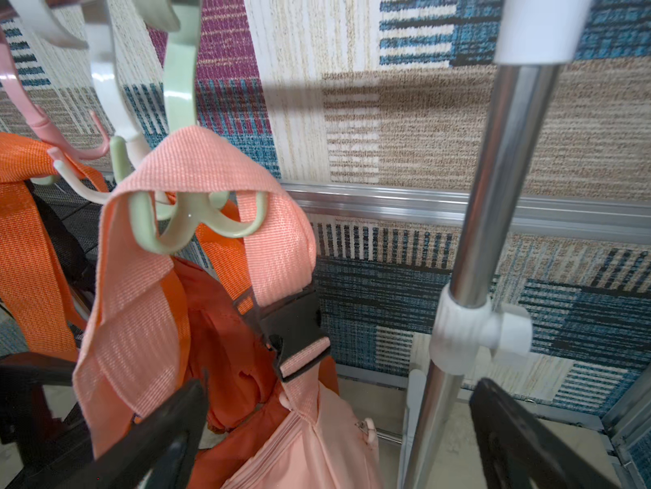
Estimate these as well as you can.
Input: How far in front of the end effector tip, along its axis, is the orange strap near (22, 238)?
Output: 13.7 centimeters
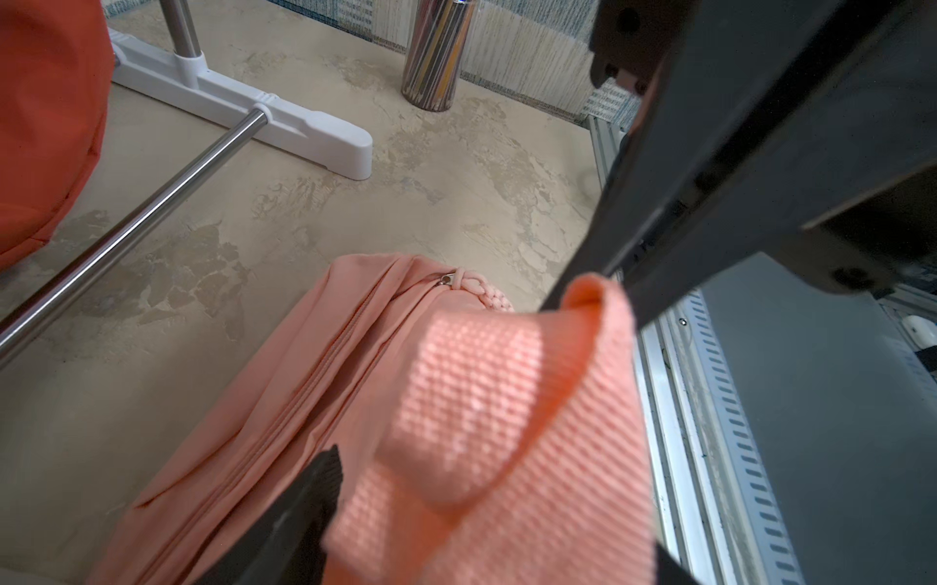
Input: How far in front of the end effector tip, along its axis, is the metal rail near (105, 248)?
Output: 15.0 centimeters
